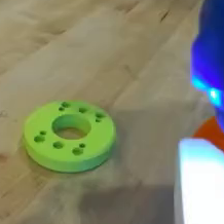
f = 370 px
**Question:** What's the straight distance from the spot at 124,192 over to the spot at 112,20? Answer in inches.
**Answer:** About 14.0 in.

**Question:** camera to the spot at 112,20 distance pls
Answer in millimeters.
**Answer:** Around 624 mm.

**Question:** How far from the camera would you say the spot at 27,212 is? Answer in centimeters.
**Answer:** Roughly 32.6 cm.

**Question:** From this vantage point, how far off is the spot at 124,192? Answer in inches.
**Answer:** Maybe 13.8 in.

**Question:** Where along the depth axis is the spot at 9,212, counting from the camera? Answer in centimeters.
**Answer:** About 32.5 cm.

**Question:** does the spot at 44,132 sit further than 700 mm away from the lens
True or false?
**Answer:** false

